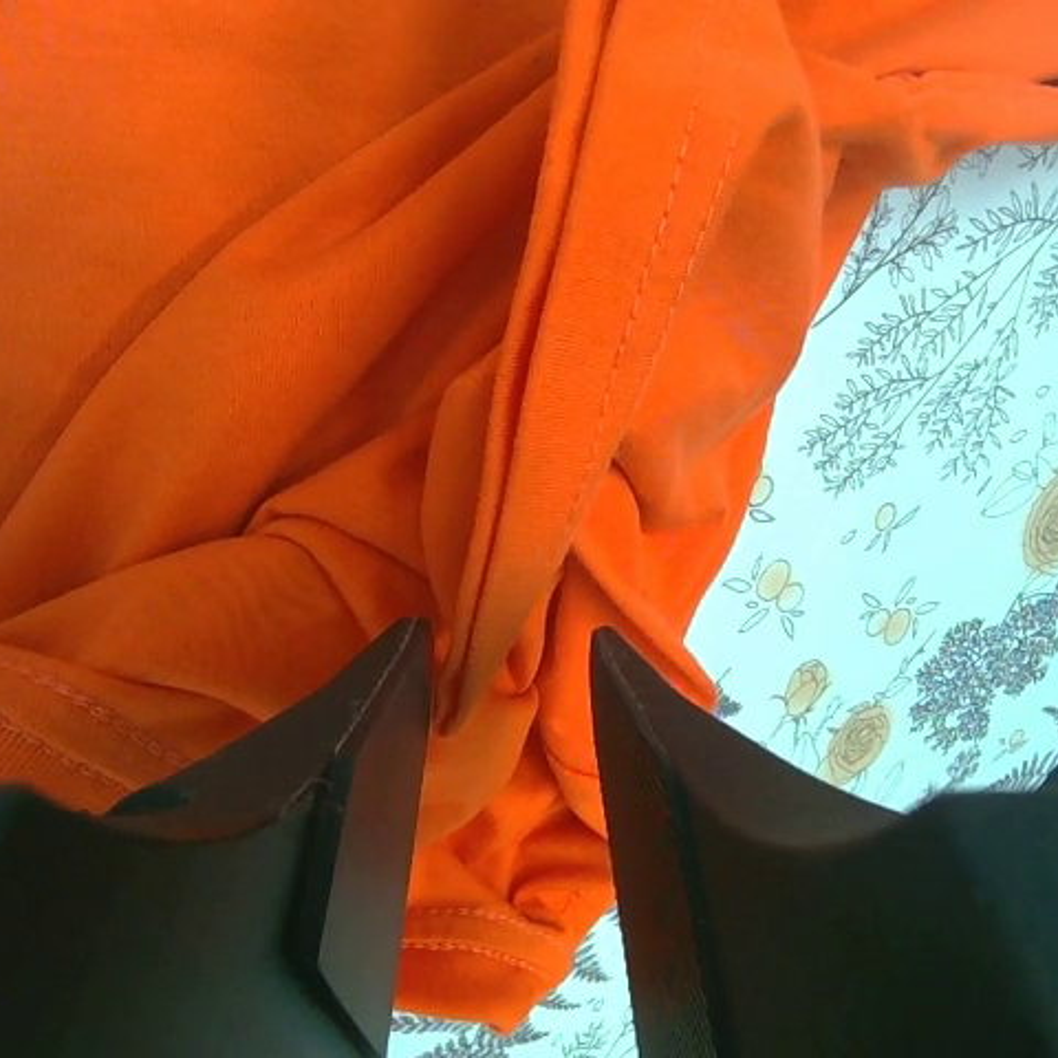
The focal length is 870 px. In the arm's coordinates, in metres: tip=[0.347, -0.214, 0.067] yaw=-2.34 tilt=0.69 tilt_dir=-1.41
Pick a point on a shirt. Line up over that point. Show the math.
Shirt: at (265, 331)
Spot straight below the gripper: (503, 641)
Offset right in the picture ≈ -0.031 m
Offset up in the picture ≈ 0.051 m
Picture right, in the arm's axes = (cos(yaw), sin(yaw)) = (cos(-2.34), sin(-2.34)) = (-0.696, -0.718)
Picture up, in the arm's axes = (-sin(yaw), cos(yaw)) = (0.718, -0.696)
Move = offset right × picture right + offset up × picture up = -0.031 × (-0.696, -0.718) + 0.051 × (0.718, -0.696) = (0.058, -0.013) m
New position = tip + move = (0.347, -0.214) + (0.058, -0.013) = (0.405, -0.227) m
Length of the move = √(0.058² + (-0.013)²) = 0.059 m
Lined up before moving (within 0.02 m)? 0.059 ≥ 0.02, so no
